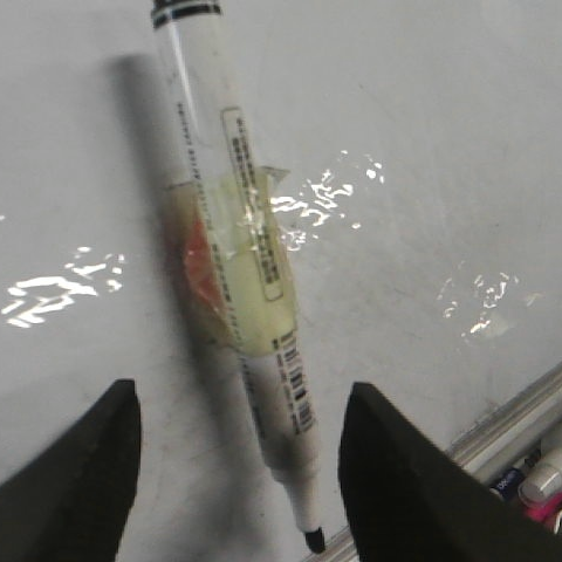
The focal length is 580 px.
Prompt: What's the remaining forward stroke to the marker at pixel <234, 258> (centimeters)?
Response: Roughly 2.4cm

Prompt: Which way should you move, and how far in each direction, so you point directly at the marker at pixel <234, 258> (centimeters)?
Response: Left 0.2cm / up 2.6cm

